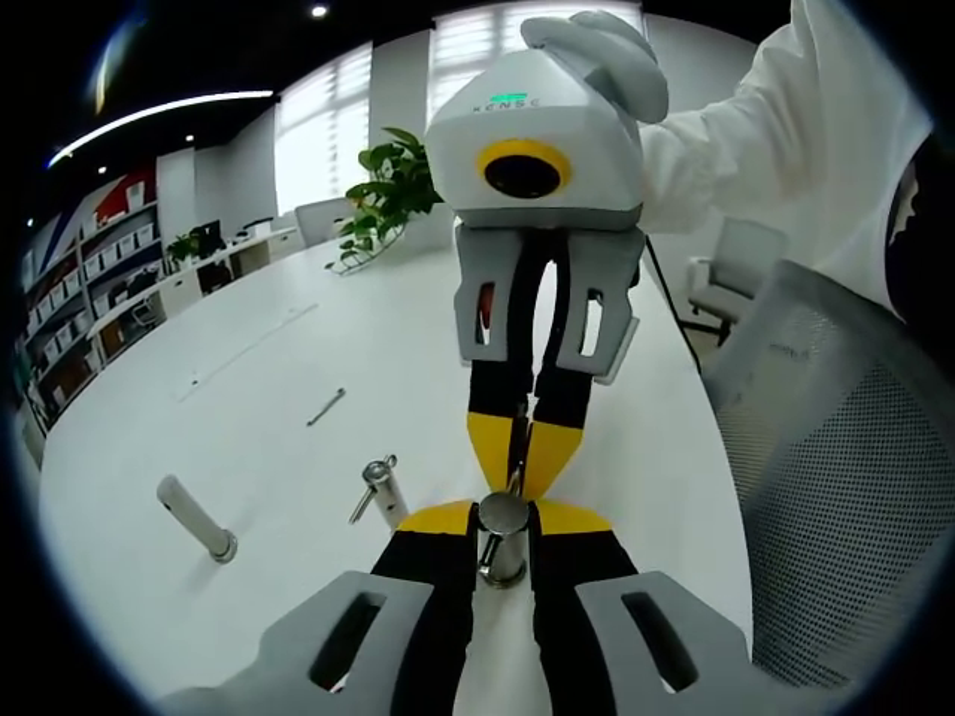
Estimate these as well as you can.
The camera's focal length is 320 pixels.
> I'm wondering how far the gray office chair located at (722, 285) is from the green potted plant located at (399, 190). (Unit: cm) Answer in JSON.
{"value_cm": 199.4}
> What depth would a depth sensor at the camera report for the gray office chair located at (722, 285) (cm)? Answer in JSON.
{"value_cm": 165.7}
